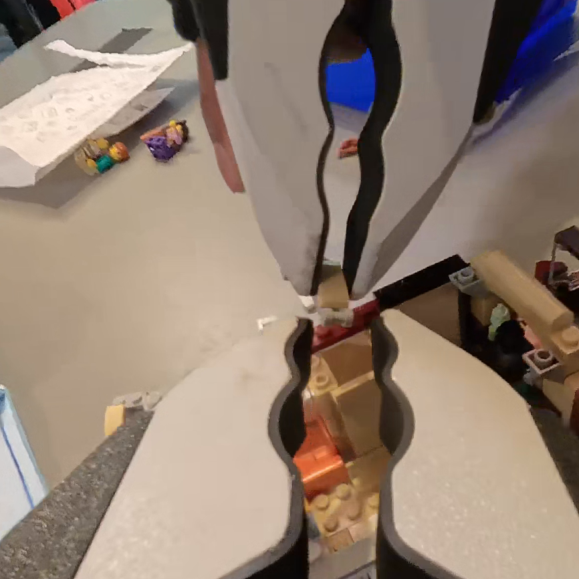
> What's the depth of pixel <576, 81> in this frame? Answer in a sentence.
Measured from the camera, pixel <576, 81> is 0.366m away.
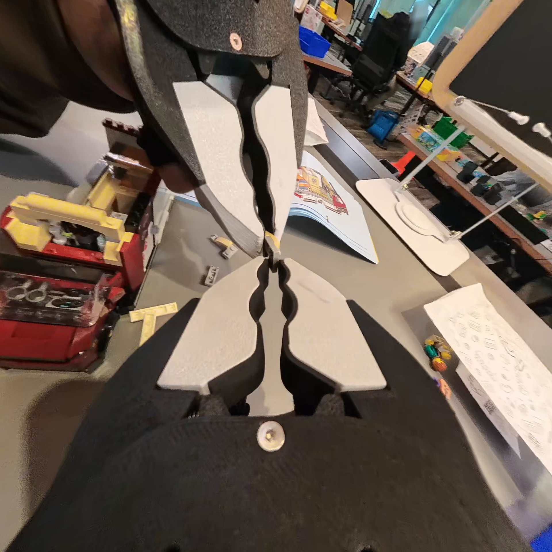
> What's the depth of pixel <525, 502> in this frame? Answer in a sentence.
Measured from the camera, pixel <525, 502> is 0.210m away.
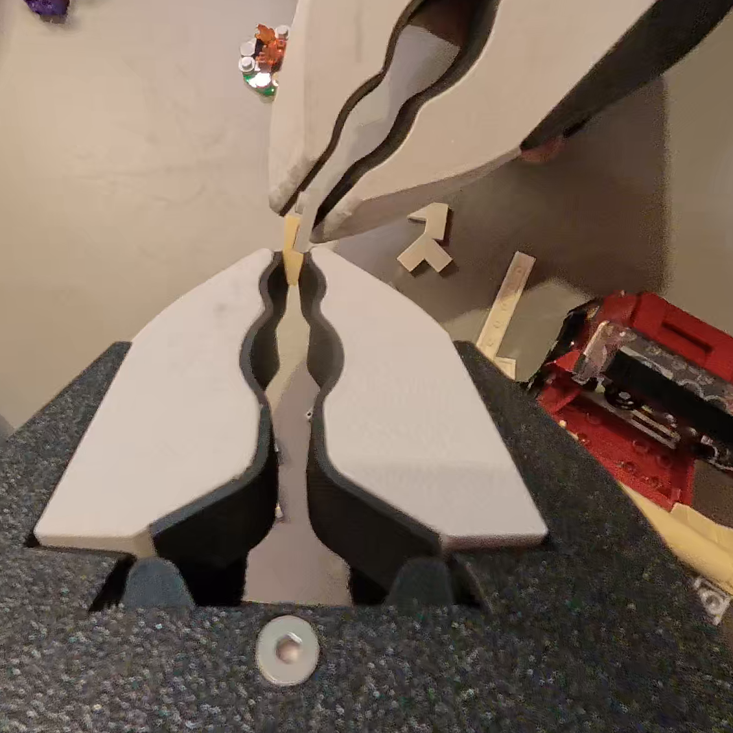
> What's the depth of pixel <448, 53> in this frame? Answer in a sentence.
Measured from the camera, pixel <448, 53> is 0.226m away.
